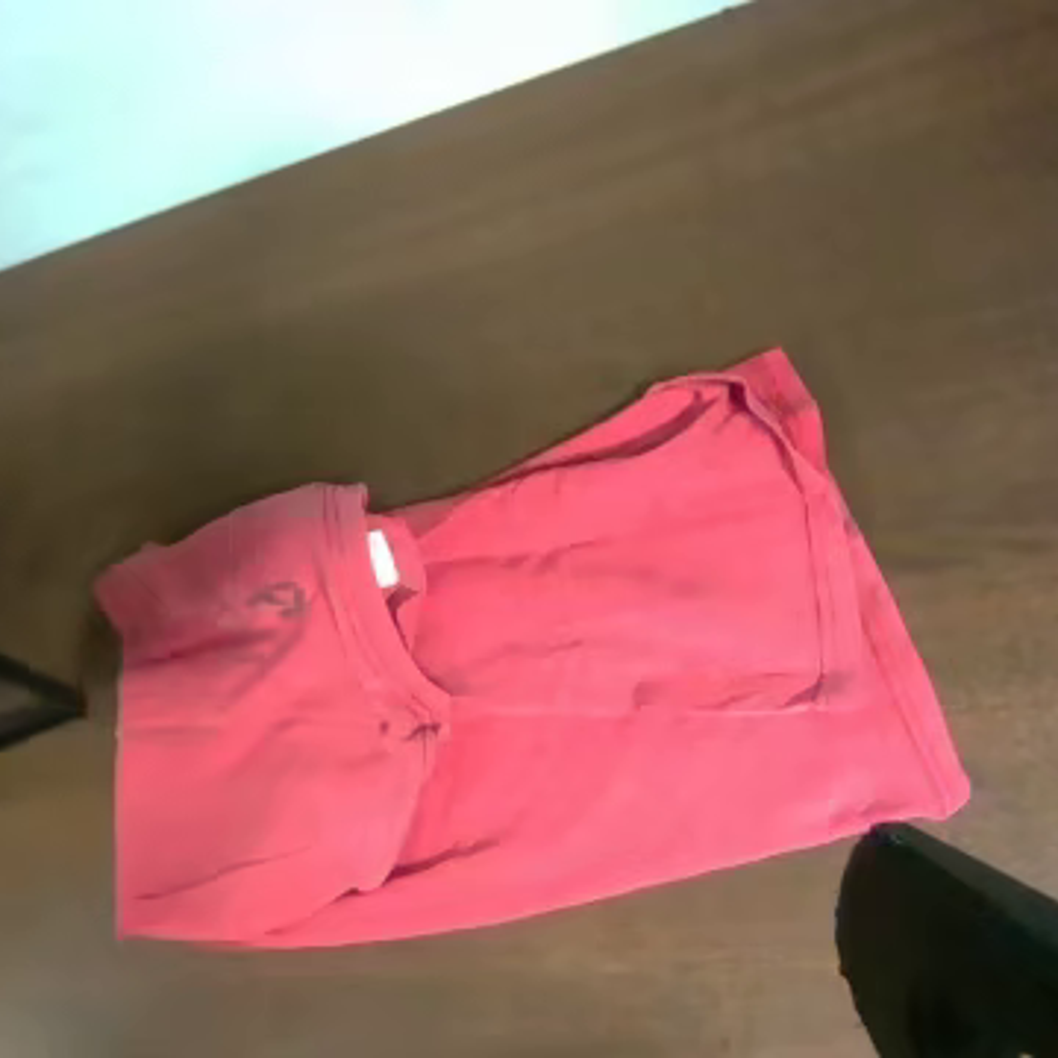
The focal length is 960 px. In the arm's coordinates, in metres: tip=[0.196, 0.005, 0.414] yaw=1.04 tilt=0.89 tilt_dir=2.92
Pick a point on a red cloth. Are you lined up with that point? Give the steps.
Red cloth: pixel (624, 709)
Spot straight below the gripper: (704, 921)
Offset right in the image ≈ -0.030 m
Offset up in the image ≈ 0.105 m
Image right, in the arm's axes = (cos(yaw), sin(yaw)) = (cos(1.04), sin(1.04)) = (0.506, 0.862)
Image up, in the arm's axes = (-sin(yaw), cos(yaw)) = (-0.862, 0.506)
Move = offset right × image right + offset up × image up = -0.030 × (0.506, 0.862) + 0.105 × (-0.862, 0.506) = (-0.106, 0.027) m
Target = tip + move = (0.196, 0.005) + (-0.106, 0.027) = (0.090, 0.032) m
Distance to move = √((-0.106)² + 0.027²) = 0.109 m
Lined up (within 0.02 m)? 0.109 ≥ 0.02, so no
